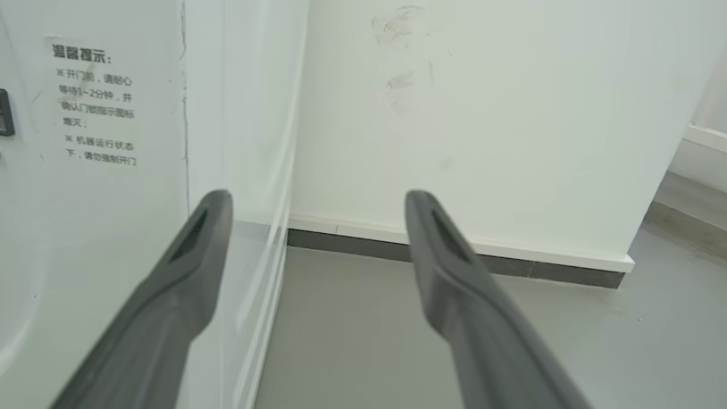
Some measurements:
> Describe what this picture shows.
Two grey gripper fingers point towards a grey floor and a pale wall with a dark-edged base, next to a white machine with Chinese text printed on it.
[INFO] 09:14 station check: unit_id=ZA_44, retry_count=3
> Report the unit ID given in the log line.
The unit ID is ZA_44.
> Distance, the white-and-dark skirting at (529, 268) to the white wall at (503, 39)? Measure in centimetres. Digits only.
46.5
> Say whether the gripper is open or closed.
The gripper is open.
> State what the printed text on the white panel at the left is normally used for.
Giving users safety reminders
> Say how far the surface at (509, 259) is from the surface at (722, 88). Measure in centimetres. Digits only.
83.0
